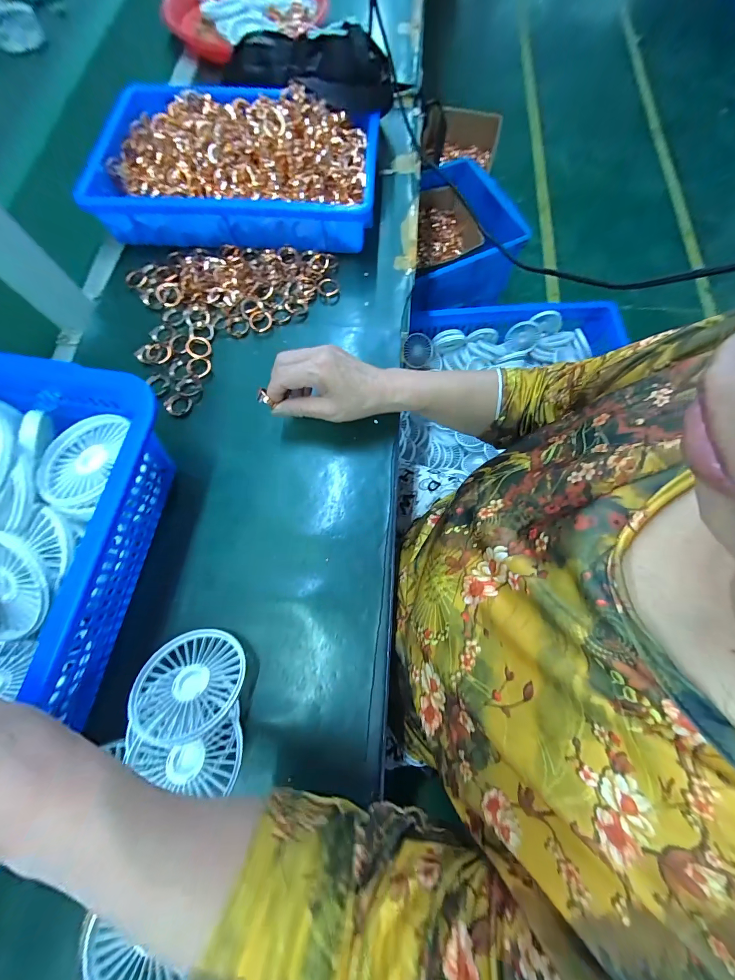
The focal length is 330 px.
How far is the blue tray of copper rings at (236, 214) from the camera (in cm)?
45.3
